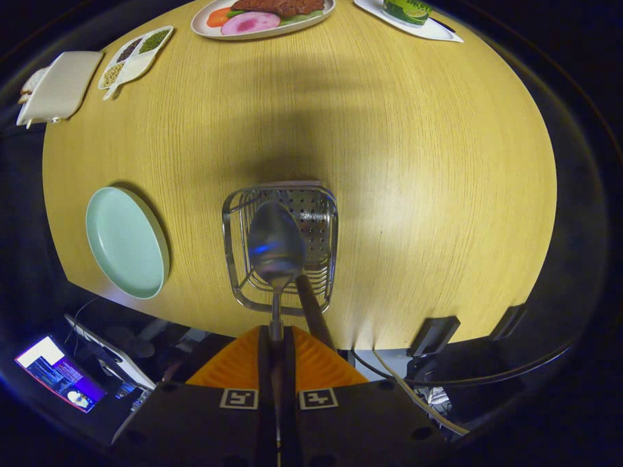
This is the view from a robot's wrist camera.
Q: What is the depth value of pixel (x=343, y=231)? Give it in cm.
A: ~25.8 centimeters
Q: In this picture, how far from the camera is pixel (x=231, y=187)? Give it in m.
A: ~0.249 meters
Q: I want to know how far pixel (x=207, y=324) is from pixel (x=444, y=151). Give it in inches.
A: ~18.3 inches
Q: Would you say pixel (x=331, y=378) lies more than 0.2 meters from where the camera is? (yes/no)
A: No
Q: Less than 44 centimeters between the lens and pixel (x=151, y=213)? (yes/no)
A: Yes
